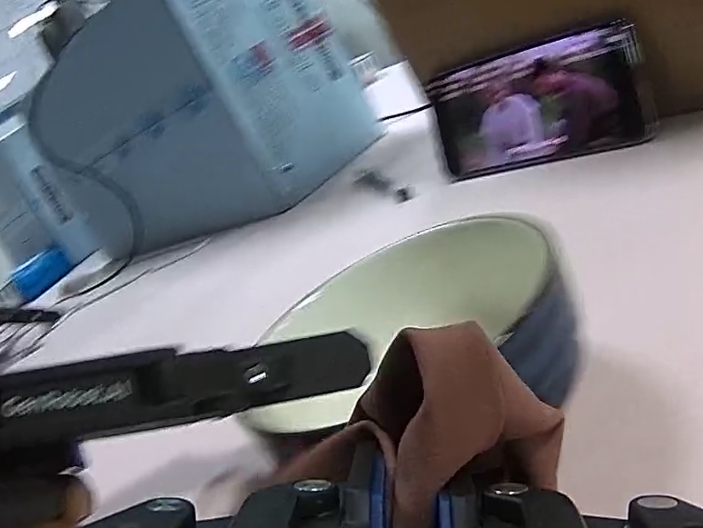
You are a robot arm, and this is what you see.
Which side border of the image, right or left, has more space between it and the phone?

left

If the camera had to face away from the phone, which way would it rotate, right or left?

left

